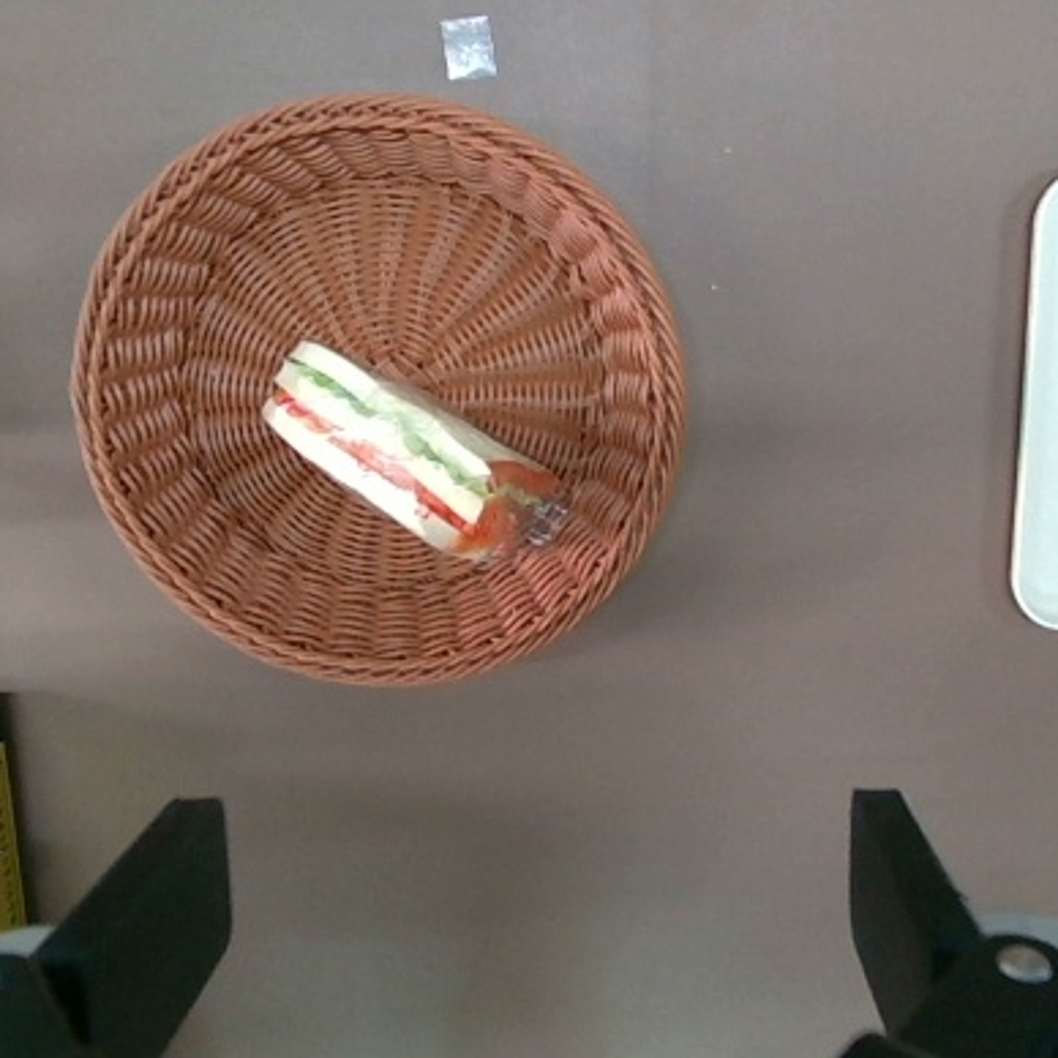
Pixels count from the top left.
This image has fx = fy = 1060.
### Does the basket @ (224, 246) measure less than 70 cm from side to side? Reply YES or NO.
YES

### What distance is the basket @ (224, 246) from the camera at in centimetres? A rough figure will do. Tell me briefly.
54 cm or so.

